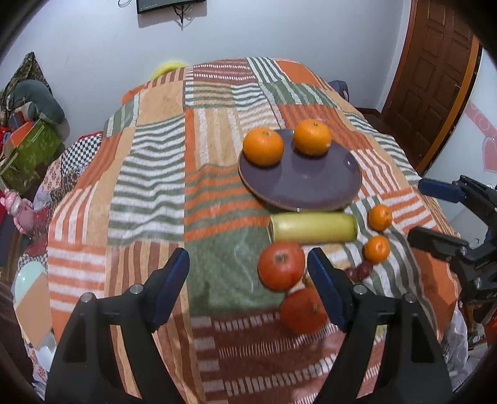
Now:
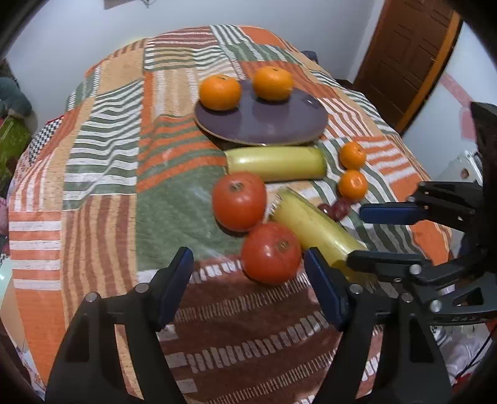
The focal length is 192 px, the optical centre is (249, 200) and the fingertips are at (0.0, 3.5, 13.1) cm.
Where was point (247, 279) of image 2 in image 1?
[282, 327]
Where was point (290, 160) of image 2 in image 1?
[326, 226]
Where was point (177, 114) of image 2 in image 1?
[221, 164]
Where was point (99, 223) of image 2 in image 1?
[149, 270]
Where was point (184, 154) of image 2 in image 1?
[231, 212]
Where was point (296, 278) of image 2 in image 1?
[321, 329]
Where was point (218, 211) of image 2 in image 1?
[263, 274]
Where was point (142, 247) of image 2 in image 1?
[192, 295]
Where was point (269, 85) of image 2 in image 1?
[310, 141]
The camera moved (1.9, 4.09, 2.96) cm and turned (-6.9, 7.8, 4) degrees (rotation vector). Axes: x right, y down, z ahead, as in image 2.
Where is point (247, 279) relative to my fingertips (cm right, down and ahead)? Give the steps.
In image 1: (282, 327)
Lens distortion: too large to triangulate
Depth by eye ≈ 14.1 cm
Right of the camera ≈ -0.2 cm
Down from the camera ≈ 6.2 cm
From the fingertips = (right, down, depth) − fingertips = (-0.2, 6.2, 14.1) − (0.0, 3.5, 13.1) = (-0.2, 2.7, 1.0) cm
Between the fingers? no
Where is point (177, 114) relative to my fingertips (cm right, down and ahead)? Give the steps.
In image 1: (221, 164)
Lens distortion: too large to triangulate
Depth by eye ≈ 25.1 cm
Right of the camera ≈ -10.9 cm
Down from the camera ≈ -12.9 cm
From the fingertips = (right, down, depth) − fingertips = (-10.9, -12.9, 25.1) − (0.0, 3.5, 13.1) = (-10.9, -16.4, 12.0) cm
Between the fingers? no
